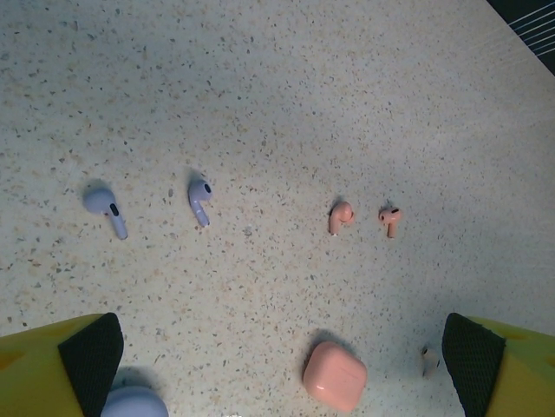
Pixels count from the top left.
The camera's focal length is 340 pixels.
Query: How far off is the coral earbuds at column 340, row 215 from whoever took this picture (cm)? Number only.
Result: 29.8
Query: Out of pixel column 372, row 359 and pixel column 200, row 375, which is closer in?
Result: pixel column 200, row 375
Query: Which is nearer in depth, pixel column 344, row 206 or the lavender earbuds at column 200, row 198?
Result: lavender earbuds at column 200, row 198
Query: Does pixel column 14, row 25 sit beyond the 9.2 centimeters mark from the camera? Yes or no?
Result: yes
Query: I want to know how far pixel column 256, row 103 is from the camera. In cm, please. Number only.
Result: 26.8
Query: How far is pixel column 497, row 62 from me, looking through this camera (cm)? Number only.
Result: 51.8
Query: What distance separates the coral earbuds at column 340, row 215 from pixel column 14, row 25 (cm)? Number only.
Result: 25.4
